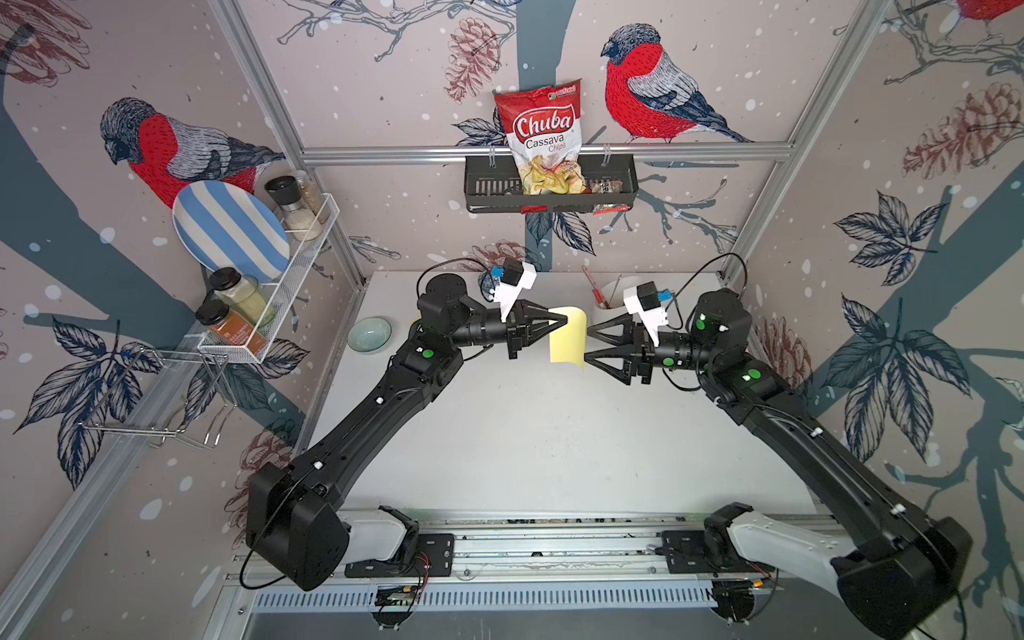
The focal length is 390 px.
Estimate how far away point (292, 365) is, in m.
0.955
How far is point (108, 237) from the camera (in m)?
0.548
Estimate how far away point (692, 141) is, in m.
0.968
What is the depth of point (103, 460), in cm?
50.9
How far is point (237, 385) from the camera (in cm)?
77.9
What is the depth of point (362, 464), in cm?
46.2
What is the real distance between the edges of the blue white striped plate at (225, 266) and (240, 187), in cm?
17.5
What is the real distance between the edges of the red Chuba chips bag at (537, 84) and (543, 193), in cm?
21.7
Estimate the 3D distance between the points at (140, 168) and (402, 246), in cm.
64.8
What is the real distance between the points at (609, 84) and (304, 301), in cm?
91.7
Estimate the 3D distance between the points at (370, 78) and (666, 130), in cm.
69.7
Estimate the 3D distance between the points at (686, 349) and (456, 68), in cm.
74.2
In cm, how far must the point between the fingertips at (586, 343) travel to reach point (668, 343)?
12.5
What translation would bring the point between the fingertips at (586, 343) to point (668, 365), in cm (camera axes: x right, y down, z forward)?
11.7, 2.8, -4.4
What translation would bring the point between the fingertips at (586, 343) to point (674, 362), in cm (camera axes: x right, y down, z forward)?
12.4, 2.3, -5.0
